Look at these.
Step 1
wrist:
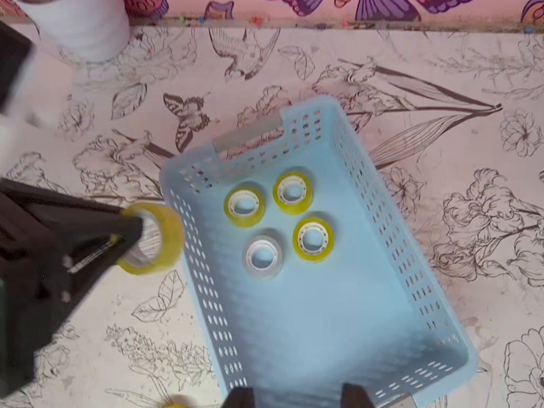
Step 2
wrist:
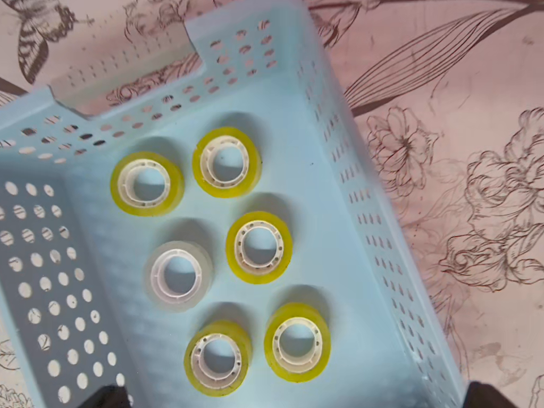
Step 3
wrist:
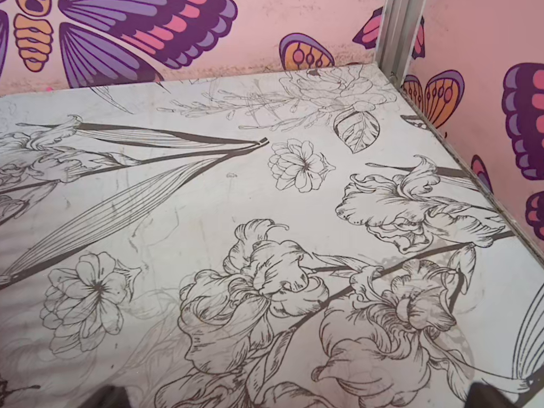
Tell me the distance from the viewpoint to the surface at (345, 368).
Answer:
19.4 cm from the camera.
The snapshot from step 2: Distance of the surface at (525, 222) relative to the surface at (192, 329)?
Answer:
About 26.6 cm.
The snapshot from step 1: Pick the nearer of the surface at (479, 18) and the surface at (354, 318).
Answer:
the surface at (354, 318)
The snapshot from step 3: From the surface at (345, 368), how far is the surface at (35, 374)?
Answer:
Approximately 16.2 cm.
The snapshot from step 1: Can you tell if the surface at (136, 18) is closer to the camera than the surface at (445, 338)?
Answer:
no
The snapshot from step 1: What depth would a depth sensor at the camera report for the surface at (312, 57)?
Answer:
Estimated at 52.3 cm.
